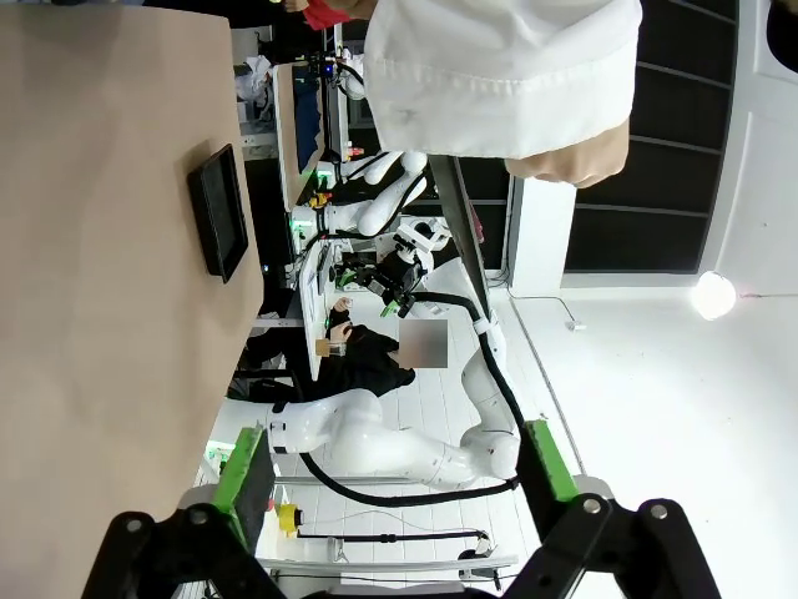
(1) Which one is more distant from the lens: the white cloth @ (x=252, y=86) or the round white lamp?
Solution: round white lamp
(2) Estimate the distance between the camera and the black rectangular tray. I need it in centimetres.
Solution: 64.4
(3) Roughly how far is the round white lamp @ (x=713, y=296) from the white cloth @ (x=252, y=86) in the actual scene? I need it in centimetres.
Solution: 303.1
